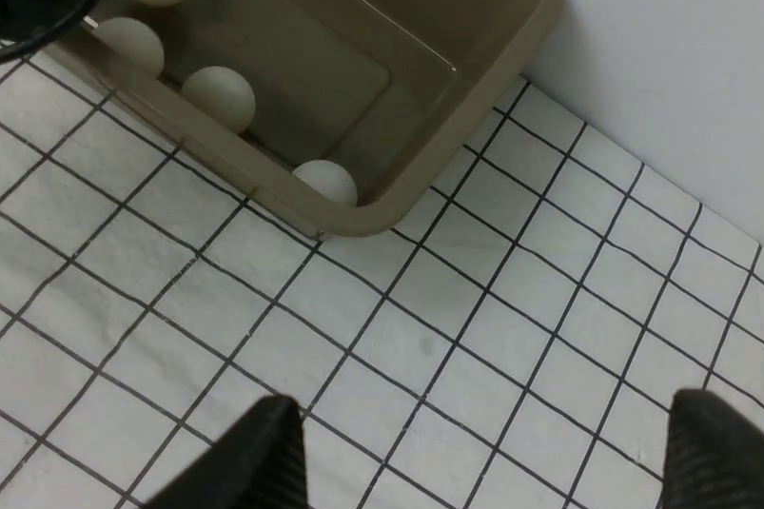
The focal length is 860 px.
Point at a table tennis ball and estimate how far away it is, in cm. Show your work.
Position in the image: (218, 91)
Opposite edges: (194, 73), (254, 115)
Apparent size = sqrt((254 - 194)**2 + (115 - 73)**2) = 73 px
Actual size ~ 3.9 cm
Depth = focal length * actual size / apparent size = 860 * 3.9 / 73 = 45.9 cm
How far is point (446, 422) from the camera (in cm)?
47.7
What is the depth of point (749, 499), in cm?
9.0
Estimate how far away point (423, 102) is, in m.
0.557
